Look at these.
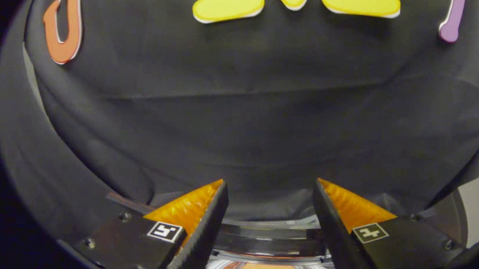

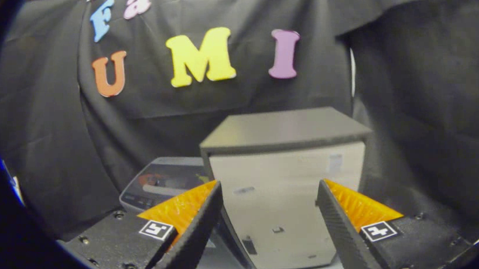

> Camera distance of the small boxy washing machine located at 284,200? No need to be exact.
0.42 metres
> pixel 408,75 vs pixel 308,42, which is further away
Pixel 308,42
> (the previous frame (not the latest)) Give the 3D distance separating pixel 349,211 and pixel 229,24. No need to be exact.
0.34 metres
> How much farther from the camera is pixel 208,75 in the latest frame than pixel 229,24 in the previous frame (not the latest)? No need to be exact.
0.67 metres
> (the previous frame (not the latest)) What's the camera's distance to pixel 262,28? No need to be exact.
0.28 metres
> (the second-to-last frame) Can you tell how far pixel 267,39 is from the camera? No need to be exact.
0.29 metres
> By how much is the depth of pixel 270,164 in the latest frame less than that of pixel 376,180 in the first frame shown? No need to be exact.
0.24 metres
